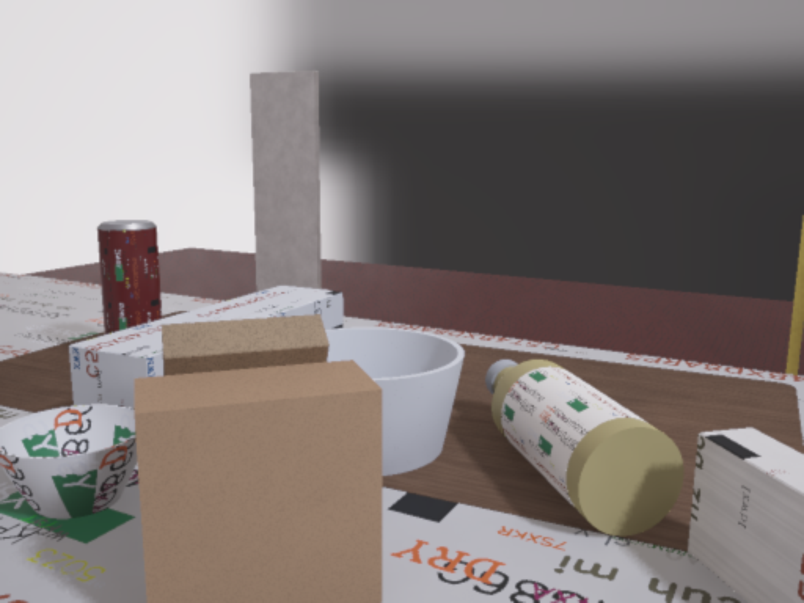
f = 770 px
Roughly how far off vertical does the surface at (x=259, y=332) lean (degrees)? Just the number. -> 61
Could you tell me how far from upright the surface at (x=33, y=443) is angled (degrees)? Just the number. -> 22
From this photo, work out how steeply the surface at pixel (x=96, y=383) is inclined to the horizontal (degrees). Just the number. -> 90
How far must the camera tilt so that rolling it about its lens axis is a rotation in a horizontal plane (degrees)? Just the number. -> 78
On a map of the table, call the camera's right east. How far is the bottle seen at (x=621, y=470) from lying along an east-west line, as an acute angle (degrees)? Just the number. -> 76
